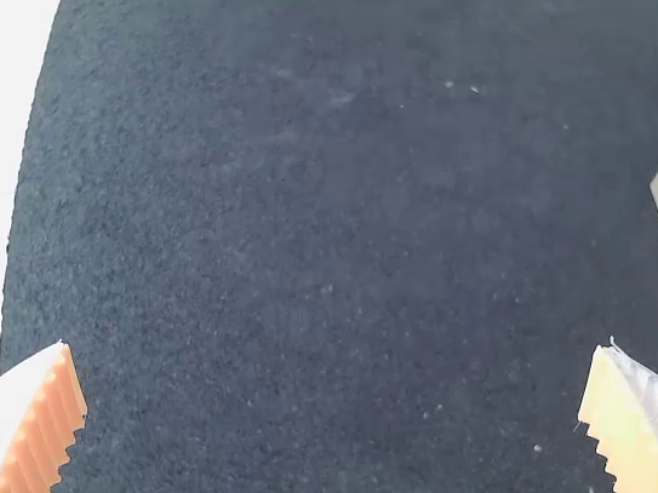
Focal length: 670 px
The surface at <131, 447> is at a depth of 325 millimetres.
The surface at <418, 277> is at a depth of 359 millimetres.
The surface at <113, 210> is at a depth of 386 millimetres.
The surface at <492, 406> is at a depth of 327 millimetres.
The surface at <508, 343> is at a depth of 341 millimetres.
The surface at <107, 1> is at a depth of 468 millimetres.
